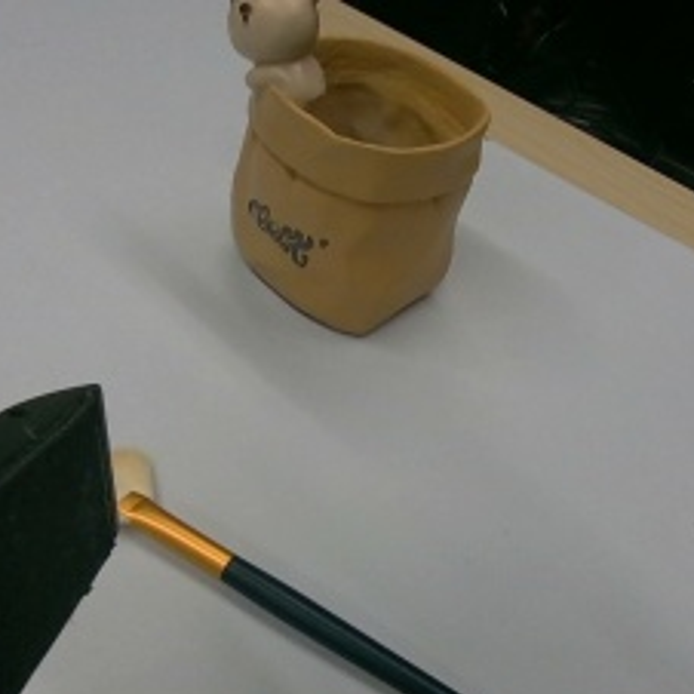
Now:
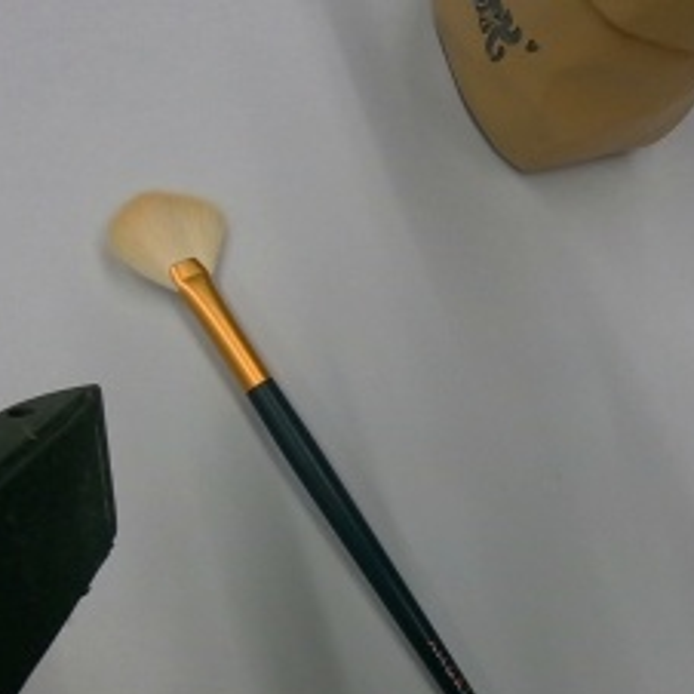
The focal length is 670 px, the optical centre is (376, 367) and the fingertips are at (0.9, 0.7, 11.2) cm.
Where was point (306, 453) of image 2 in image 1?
[289, 600]
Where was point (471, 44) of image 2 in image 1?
[282, 264]
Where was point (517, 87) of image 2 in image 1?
[328, 276]
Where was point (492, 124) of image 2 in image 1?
[323, 310]
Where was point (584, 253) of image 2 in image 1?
[435, 371]
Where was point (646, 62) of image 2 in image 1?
[401, 220]
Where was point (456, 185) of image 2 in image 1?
[315, 363]
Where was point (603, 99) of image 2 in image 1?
[388, 256]
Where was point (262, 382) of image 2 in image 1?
[229, 561]
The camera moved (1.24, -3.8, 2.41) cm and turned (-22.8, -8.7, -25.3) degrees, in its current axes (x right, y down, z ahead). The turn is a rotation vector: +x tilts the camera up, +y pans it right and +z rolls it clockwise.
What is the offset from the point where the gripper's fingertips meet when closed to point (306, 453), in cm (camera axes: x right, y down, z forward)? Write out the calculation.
In image 1: (289, 600)
Lens distortion: small
Without the rotation = (289, 600) rotated by (22.8, 8.7, 25.3) degrees = (362, 297)
Disparity in y = 297 − 453 = -156 px
Pixels from centre = 297 − 367 = -70 px
Depth = (focal length × move down − pixels from centre × move ahead) / disparity = (670 × (-3.8) − (-70) × 2.41) / (-156) = (-2546 − (-168.7)) / (-156) = -2377.3 / (-156) = 15.2 cm
Right of the camera = (x − centre x) × depth / focal length = (306 − 376) × 15.2 / 670 = -1.6 cm
Down from the camera = (y − centre y) × depth / focal length = (453 − 367) × 15.2 / 670 = 2.0 cm
From the fingertips = (right, down, depth) − fingertips = (-1.6, 2.0, 15.2) − (0.9, 0.7, 11.2) = (-2.5, 1.3, 4.0) cm
Is that point where the fingertips would close? no
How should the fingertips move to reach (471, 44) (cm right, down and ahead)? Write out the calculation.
In image 1: (282, 264)
Lens distortion: small
Without the rotation = (282, 264) rotated by (22.8, 8.7, 25.3) degrees = (502, -47)
Disparity in y = -47 − 44 = -91 px
Pixels from centre = -47 − 367 = -414 px
Depth = (focal length × move down − pixels from centre × move ahead) / disparity = (670 × (-3.8) − (-414) × 2.41) / (-91) = (-2546 − (-997.74)) / (-91) = -1548.26 / (-91) = 17.0 cm
Right of the camera = (x − centre x) × depth / focal length = (471 − 376) × 17.0 / 670 = 2.4 cm
Down from the camera = (y − centre y) × depth / focal length = (44 − 367) × 17.0 / 670 = -8.2 cm
From the fingertips = (right, down, depth) − fingertips = (2.4, -8.2, 17.0) − (0.9, 0.7, 11.2) = (1.5, -8.9, 5.8) cm
Is that point where the fingertips would close? no
